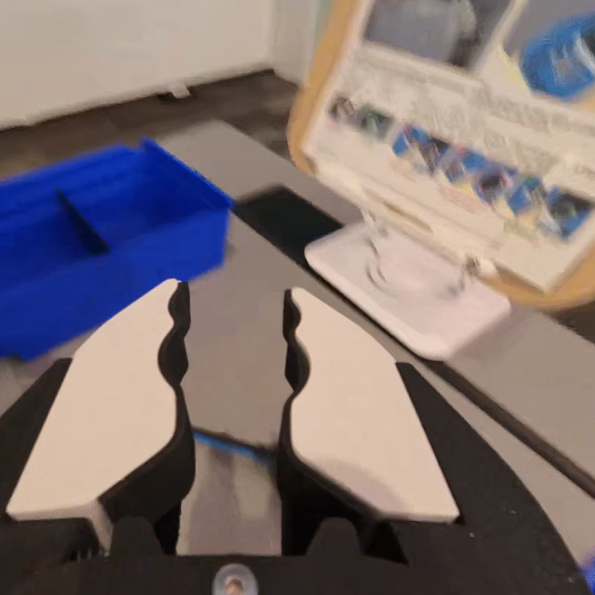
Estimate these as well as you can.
What's the distance from my viewpoint to the grey tabletop at (x=226, y=398) in cm? Answer: It's roughly 38.1 cm from the lens.
Find the depth of point (x=497, y=92). [cm] Answer: I'd say 33.9 cm.
Which sits in front relative to the camera, point (x=574, y=329) or the instruction board at (x=485, y=98)? Answer: Going with the instruction board at (x=485, y=98).
The grey tabletop at (x=226, y=398) from point (x=75, y=18), distance in cm? Answer: roughly 292.0 cm
what's the real distance point (x=497, y=92) to the instruction board at (x=485, y=98)
[cm] Answer: Close to 0.8 cm.
Which has the lower depth value, point (x=75, y=18) or point (x=60, y=386)? Answer: That's point (x=60, y=386).
How far does point (x=394, y=480) lie from the point of view of this shot in cm? Answer: Roughly 6.8 cm from the viewpoint.
Can you tell how far point (x=585, y=292) is from the camera in cm? Answer: 32.1 cm.
